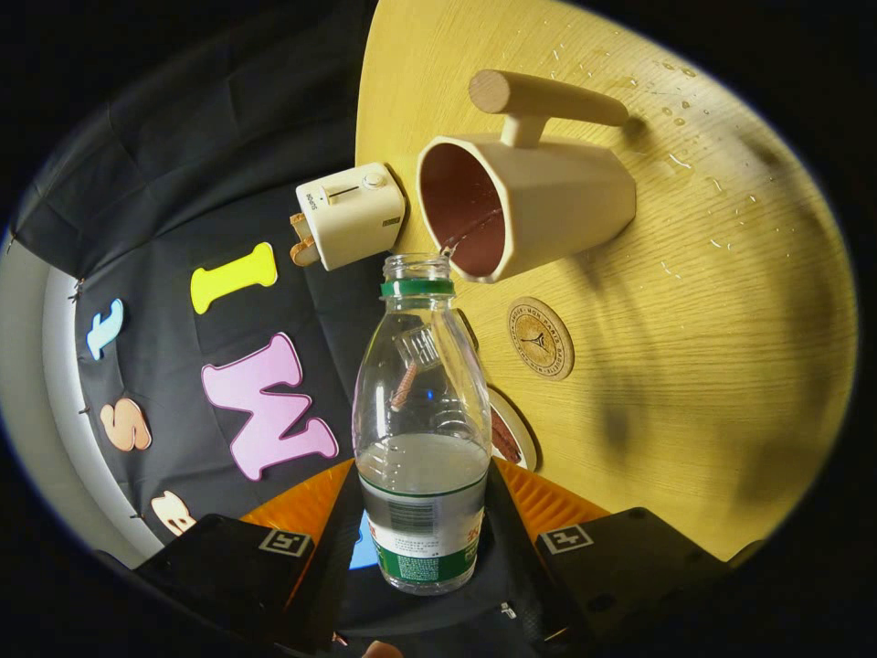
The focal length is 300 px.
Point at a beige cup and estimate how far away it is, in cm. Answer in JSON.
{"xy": [527, 195], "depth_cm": 9.0}
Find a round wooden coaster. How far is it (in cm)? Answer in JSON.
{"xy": [540, 336], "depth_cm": 28.1}
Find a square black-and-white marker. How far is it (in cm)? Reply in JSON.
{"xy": [568, 537], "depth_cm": 6.2}
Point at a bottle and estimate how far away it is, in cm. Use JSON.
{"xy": [422, 394], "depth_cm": 10.6}
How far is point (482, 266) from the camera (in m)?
0.140
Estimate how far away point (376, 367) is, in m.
0.111
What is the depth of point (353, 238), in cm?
43.3
